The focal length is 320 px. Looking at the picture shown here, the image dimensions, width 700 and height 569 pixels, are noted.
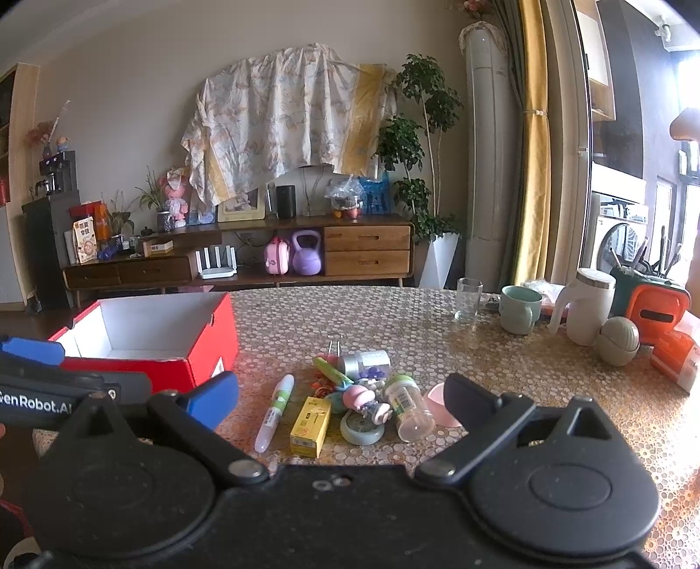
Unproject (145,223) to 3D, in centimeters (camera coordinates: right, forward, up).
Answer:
(-141.8, 199.7, 54.5)

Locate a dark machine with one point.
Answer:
(57, 175)

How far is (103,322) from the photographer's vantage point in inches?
19.34

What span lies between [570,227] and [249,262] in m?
2.008

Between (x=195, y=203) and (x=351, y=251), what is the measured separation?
1082mm

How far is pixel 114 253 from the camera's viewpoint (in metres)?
1.901

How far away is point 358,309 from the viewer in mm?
691

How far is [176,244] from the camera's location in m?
1.885

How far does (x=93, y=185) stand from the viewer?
186.9 cm

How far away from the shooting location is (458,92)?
1720 millimetres

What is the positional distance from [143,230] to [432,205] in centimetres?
198.1

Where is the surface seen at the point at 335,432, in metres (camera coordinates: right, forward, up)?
(-0.008, 0.365, -0.157)

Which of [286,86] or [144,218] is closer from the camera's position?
[286,86]

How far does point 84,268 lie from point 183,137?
114.9cm

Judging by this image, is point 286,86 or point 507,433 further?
point 286,86

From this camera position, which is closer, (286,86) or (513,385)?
(513,385)

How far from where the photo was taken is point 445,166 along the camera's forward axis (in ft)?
6.015

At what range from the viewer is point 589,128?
3.856 ft
